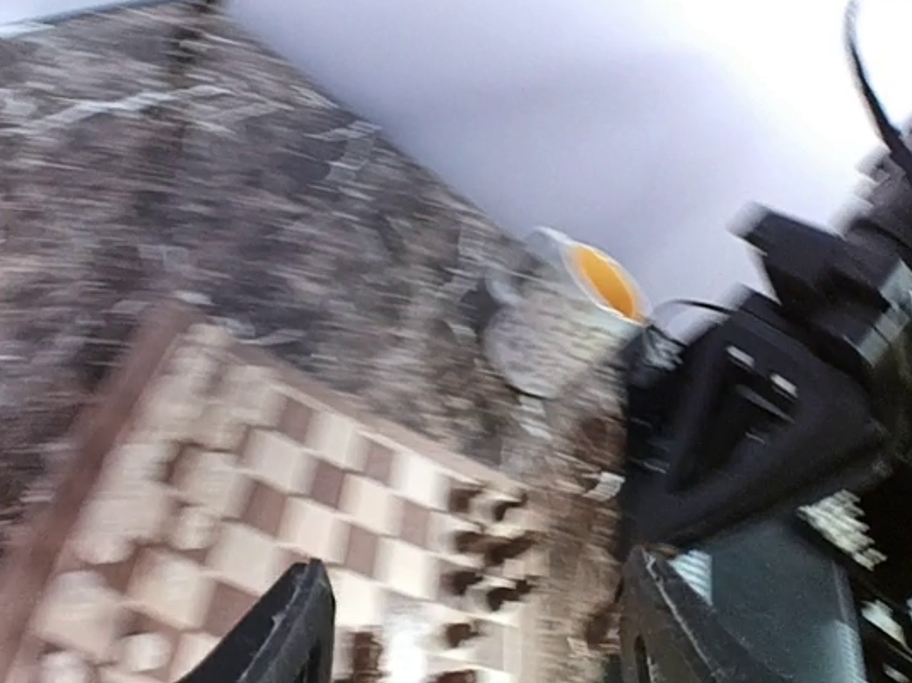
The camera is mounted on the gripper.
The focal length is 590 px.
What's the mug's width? 14.4 cm
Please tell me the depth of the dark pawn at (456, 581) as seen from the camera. 30.9 cm
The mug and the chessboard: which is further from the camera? The mug
